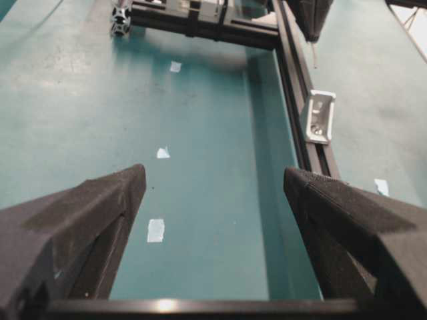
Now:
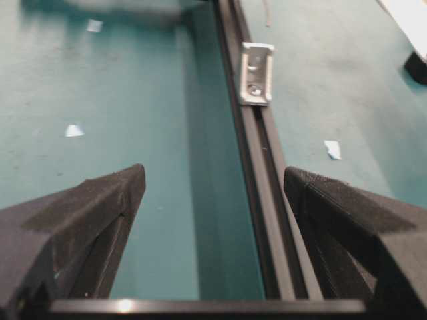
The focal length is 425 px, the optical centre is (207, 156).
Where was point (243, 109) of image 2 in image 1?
[307, 145]
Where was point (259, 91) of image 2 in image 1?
[321, 131]
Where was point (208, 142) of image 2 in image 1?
[273, 172]
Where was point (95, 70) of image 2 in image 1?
[177, 104]
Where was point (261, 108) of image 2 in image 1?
[323, 146]
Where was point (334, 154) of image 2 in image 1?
[383, 191]
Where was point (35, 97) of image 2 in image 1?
[129, 123]
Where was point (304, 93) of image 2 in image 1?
[356, 135]
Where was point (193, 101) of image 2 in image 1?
[259, 136]
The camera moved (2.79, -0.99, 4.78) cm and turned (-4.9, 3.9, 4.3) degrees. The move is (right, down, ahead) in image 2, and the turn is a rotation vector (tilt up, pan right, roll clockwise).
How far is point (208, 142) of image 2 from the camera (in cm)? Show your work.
Same point in image 1: (273, 172)
Lens distortion: small
Without the rotation = (273, 172) rotated by (4.9, -3.9, -4.3) degrees = (243, 132)
Shift in x = 243 - 208 = 35 px
Pixels from centre = 243 - 207 = 36 px
Depth = (focal length · move right - pixels from centre · move ahead) / shift = (425 · 2.79 - 36 · 4.78) / 35 = (1185.75 - 172.08) / 35 = 1013.67 / 35 = 29.0 cm
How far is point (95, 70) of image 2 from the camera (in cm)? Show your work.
Same point in image 1: (177, 104)
Lens distortion: small
Without the rotation = (177, 104) rotated by (4.9, -3.9, -4.3) degrees = (142, 70)
Shift in x = 142 - 95 = 47 px
Pixels from centre = 142 - 207 = -65 px
Depth = (focal length · move right - pixels from centre · move ahead) / shift = (425 · 2.79 - (-65) · 4.78) / 47 = (1185.75 - (-310.7)) / 47 = 1496.45 / 47 = 31.8 cm
